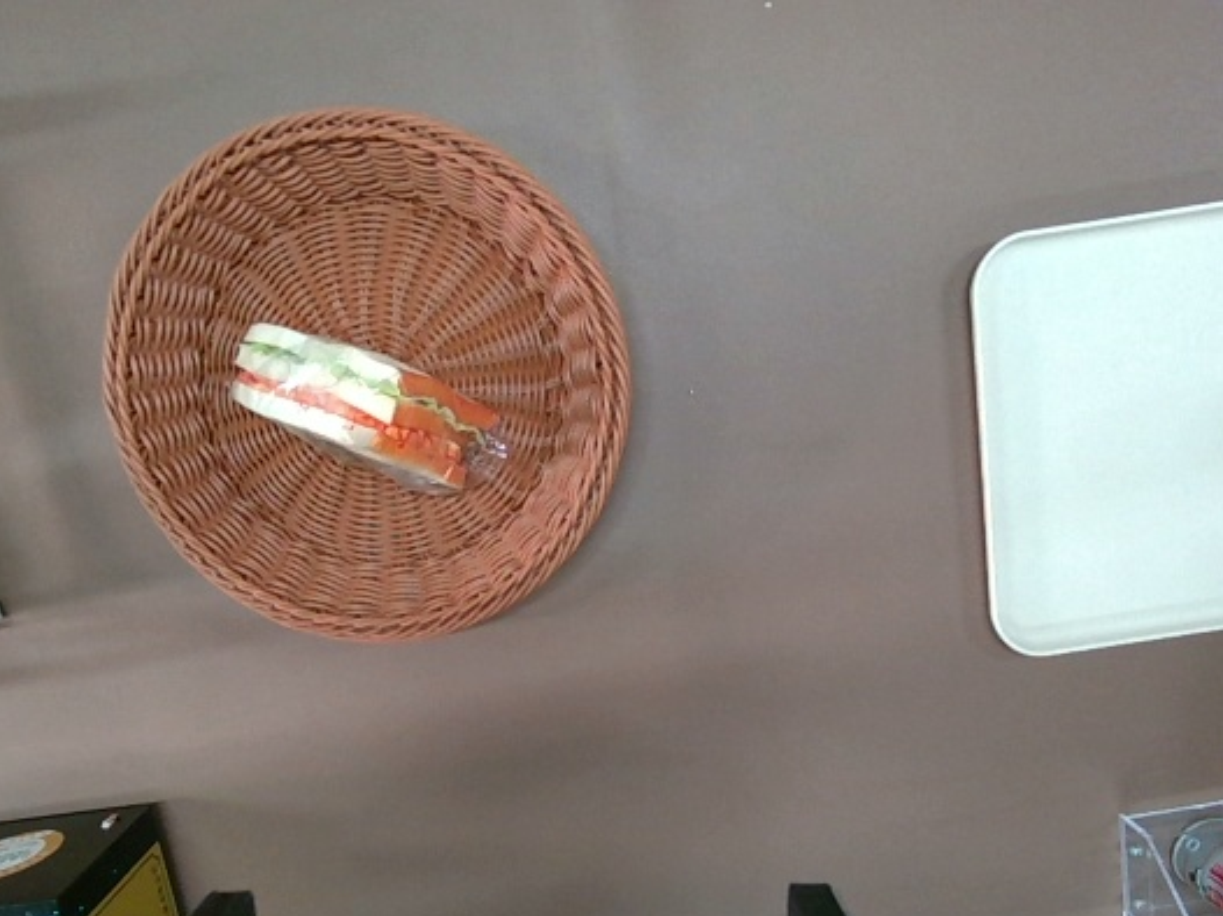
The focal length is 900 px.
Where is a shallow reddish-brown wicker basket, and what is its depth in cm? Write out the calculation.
Location: (528, 524)
Edge pixels: (367, 110), (367, 640)
Span in pixels = 640 - 110 = 530 px
True span: about 29.7 cm
Distance = focal length * true span / span in pixels = 900 * 29.7 / 530 = 50.4 cm
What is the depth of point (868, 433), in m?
0.562
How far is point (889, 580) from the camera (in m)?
0.583
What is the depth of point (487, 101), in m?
0.519
